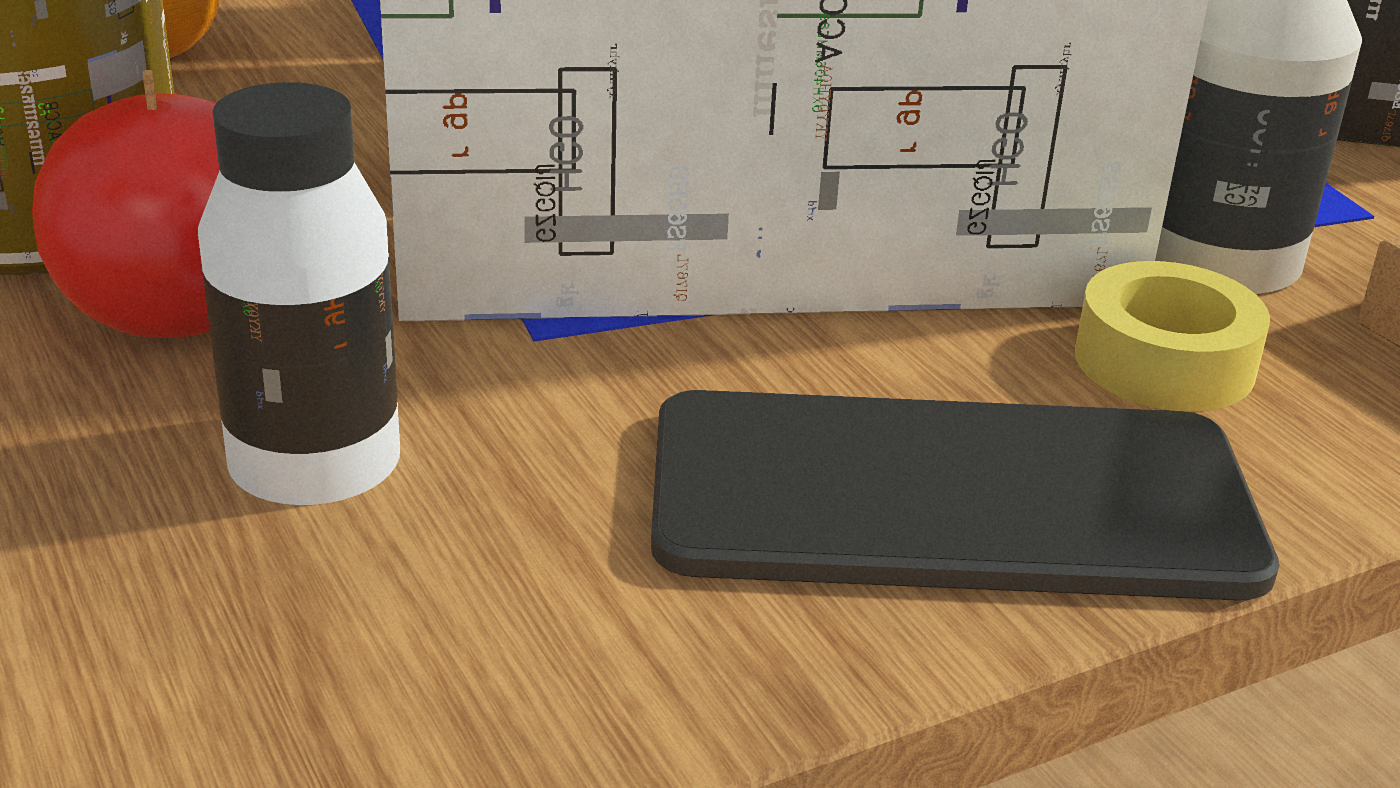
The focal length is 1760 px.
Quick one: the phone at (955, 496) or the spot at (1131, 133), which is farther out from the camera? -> The spot at (1131, 133).
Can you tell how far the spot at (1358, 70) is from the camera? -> 61.4 centimeters.
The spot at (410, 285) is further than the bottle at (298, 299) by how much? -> 9.5 centimeters.
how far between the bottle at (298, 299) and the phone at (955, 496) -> 16.1 centimeters.
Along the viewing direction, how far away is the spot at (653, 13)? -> 45.4 centimeters.
